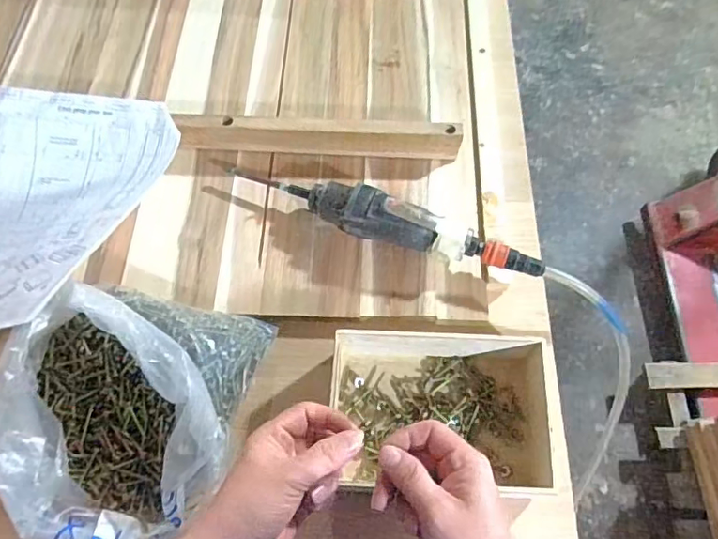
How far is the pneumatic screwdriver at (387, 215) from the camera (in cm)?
56.2
